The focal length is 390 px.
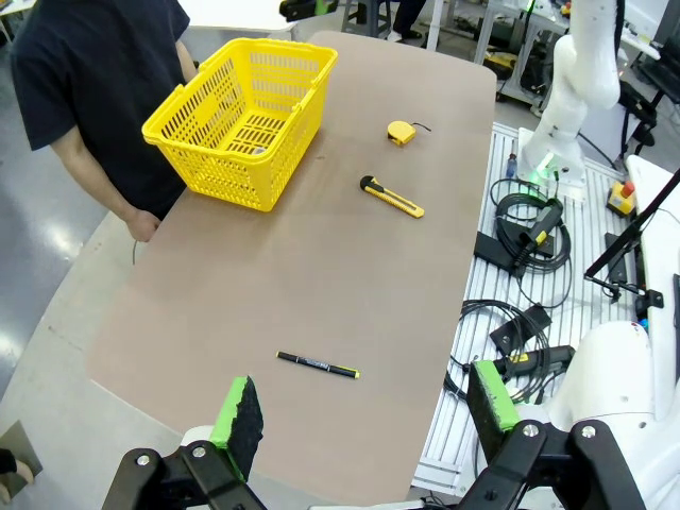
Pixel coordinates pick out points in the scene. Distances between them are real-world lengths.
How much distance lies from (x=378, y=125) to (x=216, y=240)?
0.46 m

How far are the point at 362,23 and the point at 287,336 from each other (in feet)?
10.38

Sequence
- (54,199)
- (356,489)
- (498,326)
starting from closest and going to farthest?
1. (356,489)
2. (498,326)
3. (54,199)

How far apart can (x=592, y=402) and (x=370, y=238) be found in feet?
1.55

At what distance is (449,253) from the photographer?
697mm

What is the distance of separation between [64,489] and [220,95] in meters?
1.68

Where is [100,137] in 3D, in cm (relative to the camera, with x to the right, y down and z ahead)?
(-51.7, -26.3, 69.8)

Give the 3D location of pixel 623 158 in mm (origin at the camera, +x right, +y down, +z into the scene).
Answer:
(1741, -607, 1834)

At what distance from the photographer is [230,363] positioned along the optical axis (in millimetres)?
588

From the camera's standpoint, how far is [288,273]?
671 millimetres

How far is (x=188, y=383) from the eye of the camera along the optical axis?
0.57 meters

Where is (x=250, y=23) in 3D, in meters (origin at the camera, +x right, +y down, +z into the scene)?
(-0.315, -0.842, 1.180)

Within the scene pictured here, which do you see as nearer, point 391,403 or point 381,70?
point 391,403

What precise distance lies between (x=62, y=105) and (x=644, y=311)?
140.3 centimetres

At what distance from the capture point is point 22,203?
191.2cm

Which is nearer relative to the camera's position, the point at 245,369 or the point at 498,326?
the point at 245,369

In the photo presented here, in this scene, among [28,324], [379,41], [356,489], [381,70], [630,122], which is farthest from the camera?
[630,122]

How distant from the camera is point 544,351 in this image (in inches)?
27.89

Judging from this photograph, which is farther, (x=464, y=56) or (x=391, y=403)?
(x=464, y=56)

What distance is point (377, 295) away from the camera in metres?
0.65

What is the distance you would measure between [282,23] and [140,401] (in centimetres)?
123.8

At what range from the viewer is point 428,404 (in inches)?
22.02

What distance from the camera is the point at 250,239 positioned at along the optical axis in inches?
27.73
